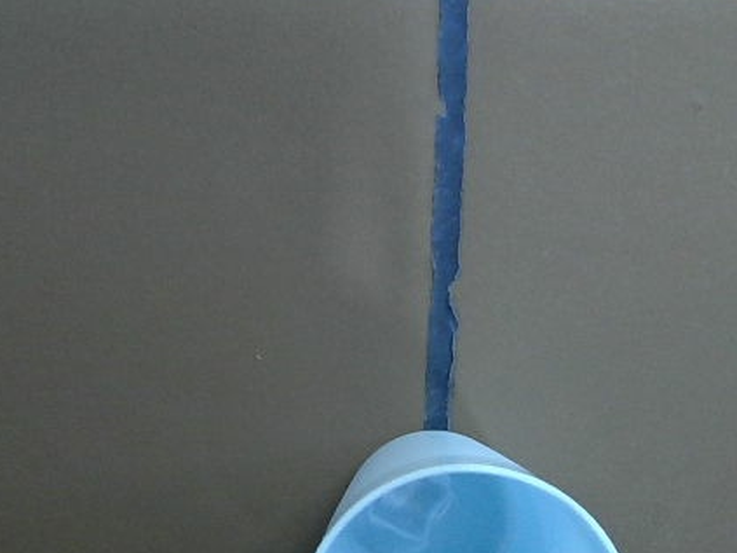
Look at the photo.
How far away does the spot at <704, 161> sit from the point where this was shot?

262 mm.

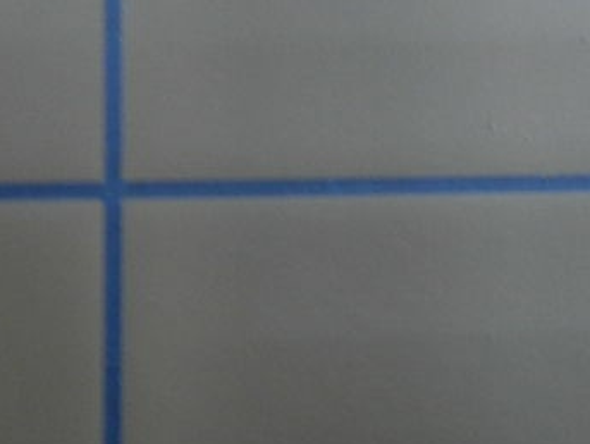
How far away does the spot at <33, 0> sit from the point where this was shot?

448 mm.

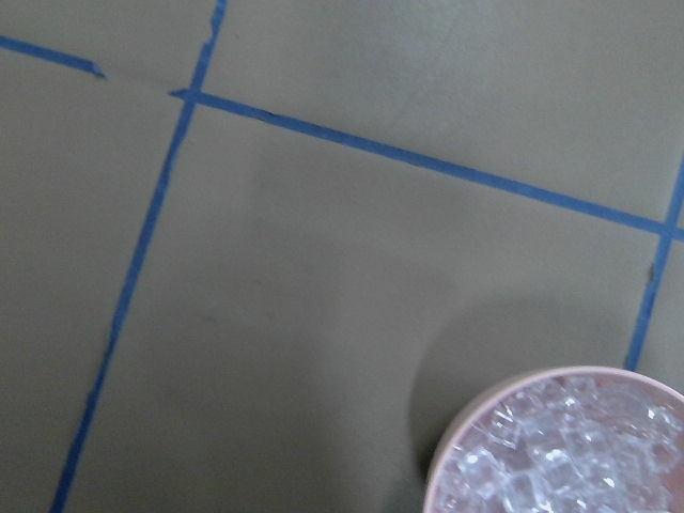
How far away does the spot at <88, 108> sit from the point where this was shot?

405 mm.

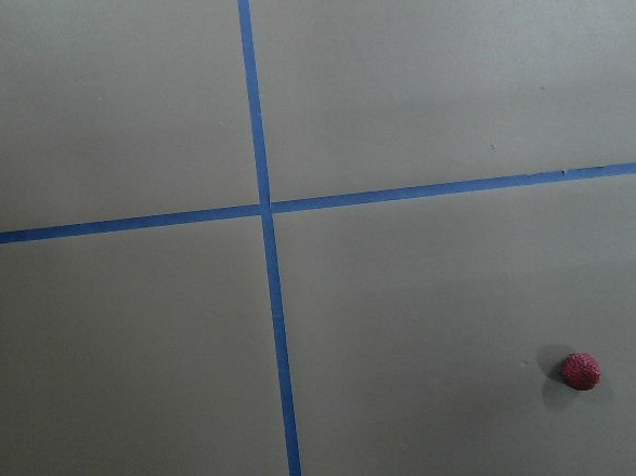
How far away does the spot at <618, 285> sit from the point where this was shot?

437 mm.

